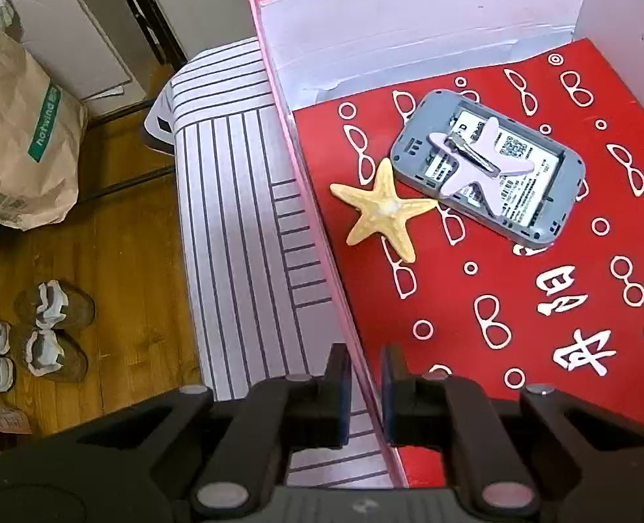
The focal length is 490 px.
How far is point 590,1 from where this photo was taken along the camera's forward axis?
23.8 cm

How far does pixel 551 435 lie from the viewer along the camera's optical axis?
7.0 centimetres

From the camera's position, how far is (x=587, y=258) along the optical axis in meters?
0.224

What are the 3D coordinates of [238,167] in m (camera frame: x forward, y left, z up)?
(0.294, 0.052, 0.057)

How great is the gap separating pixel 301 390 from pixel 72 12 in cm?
113.7

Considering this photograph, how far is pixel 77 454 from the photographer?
2.55 inches

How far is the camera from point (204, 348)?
10.23 inches

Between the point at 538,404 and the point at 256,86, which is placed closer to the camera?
the point at 538,404

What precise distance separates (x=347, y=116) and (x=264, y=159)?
2.28 inches

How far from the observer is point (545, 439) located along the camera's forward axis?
2.86 inches

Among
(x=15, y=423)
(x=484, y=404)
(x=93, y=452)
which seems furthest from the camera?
(x=15, y=423)

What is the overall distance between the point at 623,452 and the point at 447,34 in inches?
9.88

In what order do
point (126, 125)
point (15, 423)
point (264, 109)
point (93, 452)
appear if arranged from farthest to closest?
point (126, 125), point (15, 423), point (264, 109), point (93, 452)

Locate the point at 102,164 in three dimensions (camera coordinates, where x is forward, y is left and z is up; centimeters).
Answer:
(118.0, 58.4, 24.9)

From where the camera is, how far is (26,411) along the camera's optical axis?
98.3cm

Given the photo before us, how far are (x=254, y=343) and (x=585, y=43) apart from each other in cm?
27.6

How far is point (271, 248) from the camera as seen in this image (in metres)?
0.271

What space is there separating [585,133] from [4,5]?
3.575 ft

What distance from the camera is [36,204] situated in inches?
34.43

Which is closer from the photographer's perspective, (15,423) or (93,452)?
(93,452)

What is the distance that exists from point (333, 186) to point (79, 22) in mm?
1017

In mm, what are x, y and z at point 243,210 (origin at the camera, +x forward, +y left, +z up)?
(283, 46, 30)
